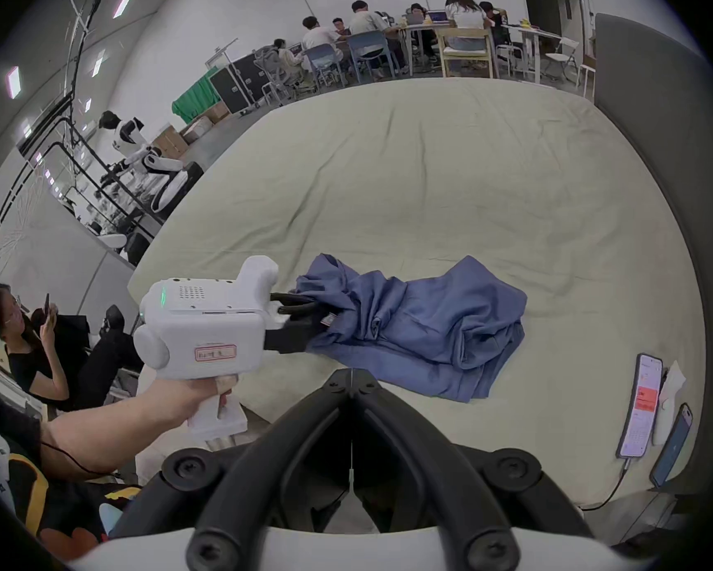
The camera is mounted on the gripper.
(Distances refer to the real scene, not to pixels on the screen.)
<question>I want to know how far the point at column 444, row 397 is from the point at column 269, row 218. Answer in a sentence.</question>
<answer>That's roughly 55.4 centimetres.</answer>
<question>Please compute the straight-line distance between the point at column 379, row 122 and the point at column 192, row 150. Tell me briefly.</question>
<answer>approx 620.5 centimetres</answer>
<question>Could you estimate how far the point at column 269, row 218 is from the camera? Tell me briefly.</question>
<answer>Maybe 56.7 centimetres.</answer>
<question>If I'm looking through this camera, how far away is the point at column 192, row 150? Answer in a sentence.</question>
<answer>Its depth is about 427.4 centimetres.</answer>
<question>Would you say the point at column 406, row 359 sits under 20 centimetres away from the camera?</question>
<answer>No</answer>
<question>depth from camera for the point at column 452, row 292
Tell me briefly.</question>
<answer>About 27.0 centimetres from the camera.</answer>
